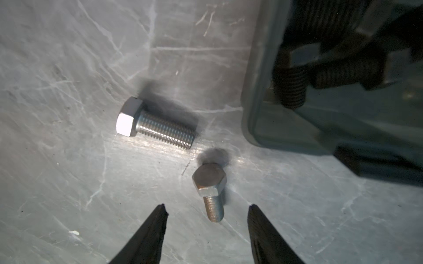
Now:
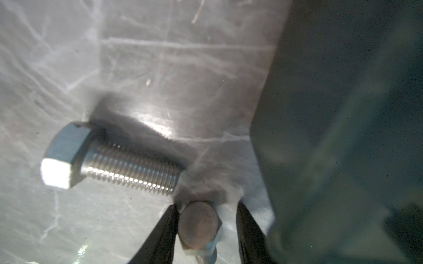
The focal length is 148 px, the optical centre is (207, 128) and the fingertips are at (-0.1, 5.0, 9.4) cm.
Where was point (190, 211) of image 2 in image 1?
[203, 168]
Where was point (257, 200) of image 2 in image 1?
[252, 161]
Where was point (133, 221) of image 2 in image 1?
[158, 185]
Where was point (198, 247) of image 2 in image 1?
[208, 187]
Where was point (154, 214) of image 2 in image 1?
[175, 177]
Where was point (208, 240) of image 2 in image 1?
[215, 183]
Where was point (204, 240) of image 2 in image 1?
[212, 182]
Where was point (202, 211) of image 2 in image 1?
[211, 168]
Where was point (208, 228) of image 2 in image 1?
[216, 176]
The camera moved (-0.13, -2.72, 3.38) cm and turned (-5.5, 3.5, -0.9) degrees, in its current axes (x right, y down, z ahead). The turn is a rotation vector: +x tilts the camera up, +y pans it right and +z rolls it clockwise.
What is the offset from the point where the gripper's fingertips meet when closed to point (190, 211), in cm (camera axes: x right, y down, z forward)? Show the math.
Match in image 1: (203, 168)
Lens distortion: small
Corrected for the turn = (203, 168) rotated by (5.5, -3.5, 0.9) degrees = (194, 153)
Disparity in y = 153 - 211 = -58 px
Pixels from centre = 153 - 128 = 25 px
Depth = (focal length · move down - pixels from centre · move ahead) / disparity = (148 · (-2.72) - 25 · 3.38) / (-58) = (-402.56 - 84.5) / (-58) = -487.06 / (-58) = 8.4 cm
Right of the camera ≈ -0.9 cm
Down from the camera ≈ 4.5 cm
Offset = (right, down, depth) - fingertips = (-0.9, 4.5, 8.4) - (-0.1, 5.0, 9.4) = (-0.8, -0.5, -1.0) cm
Would closing now pinch that exact spot? yes
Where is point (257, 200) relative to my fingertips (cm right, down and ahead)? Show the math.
Match in image 1: (252, 161)
Lens distortion: small
Corrected for the turn = (252, 161) rotated by (5.5, -3.5, 0.9) degrees = (241, 147)
Disparity in y = 147 - 200 = -53 px
Pixels from centre = 147 - 128 = 19 px
Depth = (focal length · move down - pixels from centre · move ahead) / disparity = (148 · (-2.72) - 19 · 3.38) / (-53) = (-402.56 - 64.22) / (-53) = -466.78 / (-53) = 8.8 cm
Right of the camera ≈ 3.0 cm
Down from the camera ≈ 4.1 cm
Offset = (right, down, depth) - fingertips = (3.0, 4.1, 8.8) - (-0.1, 5.0, 9.4) = (3.1, -0.9, -0.6) cm
Would closing now pinch that exact spot? maybe
